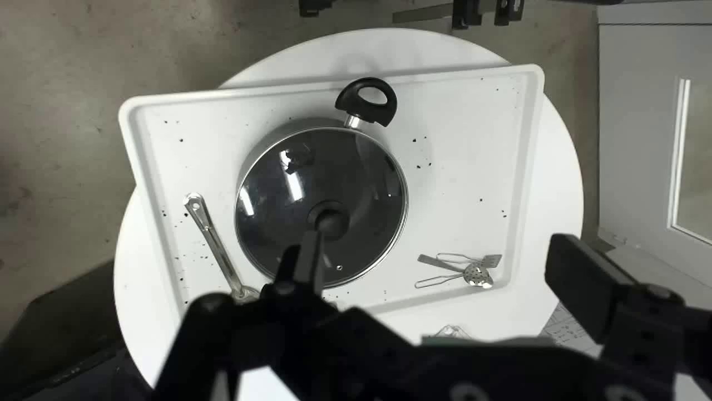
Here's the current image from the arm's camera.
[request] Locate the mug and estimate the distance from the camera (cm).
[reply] Not visible.
[request] How far off is the spot at pixel <587, 88> from whoever took this picture? No need to be exact.
[reply] 164cm.
[request] Depth estimate for the black knob at pixel <332, 224>, please. No need to be exact.
[reply] 58cm.
